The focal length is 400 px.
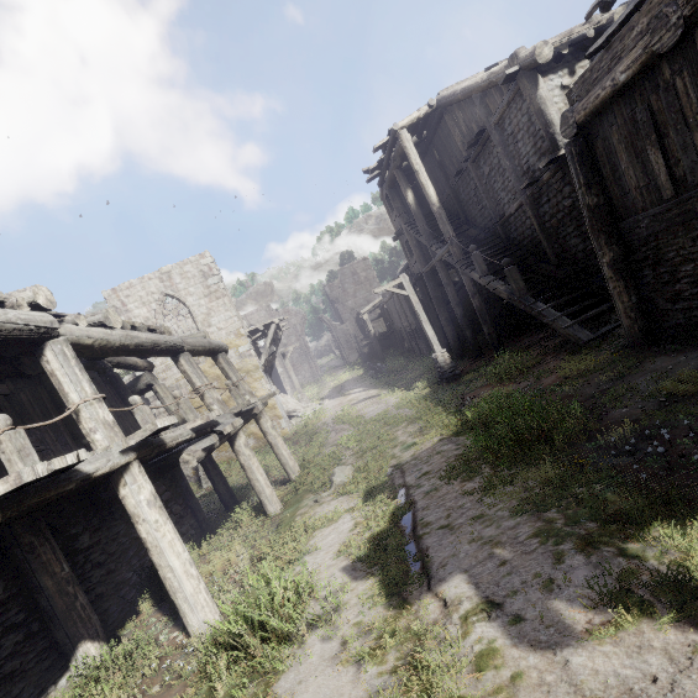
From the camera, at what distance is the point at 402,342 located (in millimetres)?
35209

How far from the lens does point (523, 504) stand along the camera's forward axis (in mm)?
4266

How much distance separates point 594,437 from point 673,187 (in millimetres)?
4424

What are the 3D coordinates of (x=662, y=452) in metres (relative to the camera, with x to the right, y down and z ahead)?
(3.34, 1.10, 4.23)

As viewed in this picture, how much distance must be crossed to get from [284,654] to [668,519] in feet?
11.6

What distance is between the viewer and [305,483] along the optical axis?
33.1 feet

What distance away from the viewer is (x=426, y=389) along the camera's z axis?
50.7 ft

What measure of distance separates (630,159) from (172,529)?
32.3ft

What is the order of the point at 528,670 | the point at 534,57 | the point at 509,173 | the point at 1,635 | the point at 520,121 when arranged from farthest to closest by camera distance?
1. the point at 509,173
2. the point at 520,121
3. the point at 534,57
4. the point at 1,635
5. the point at 528,670

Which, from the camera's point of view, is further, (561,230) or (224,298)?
(224,298)

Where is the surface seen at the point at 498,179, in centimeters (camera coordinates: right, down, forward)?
(575, -653, 1521)

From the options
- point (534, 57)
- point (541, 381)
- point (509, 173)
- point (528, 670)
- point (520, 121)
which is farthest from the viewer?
point (509, 173)

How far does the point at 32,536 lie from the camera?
585cm

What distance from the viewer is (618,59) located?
6629mm

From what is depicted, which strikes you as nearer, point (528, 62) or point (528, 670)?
point (528, 670)

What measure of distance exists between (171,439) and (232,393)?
414 cm

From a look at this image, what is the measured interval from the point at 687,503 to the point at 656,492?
0.43 m

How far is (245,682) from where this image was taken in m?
3.73

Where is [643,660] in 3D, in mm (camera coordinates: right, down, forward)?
(1646, 1743, 2238)

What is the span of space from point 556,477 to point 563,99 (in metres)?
11.9

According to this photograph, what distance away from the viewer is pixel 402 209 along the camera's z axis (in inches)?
826

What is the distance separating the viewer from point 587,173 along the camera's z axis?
804 cm

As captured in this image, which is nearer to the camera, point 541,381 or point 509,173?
point 541,381
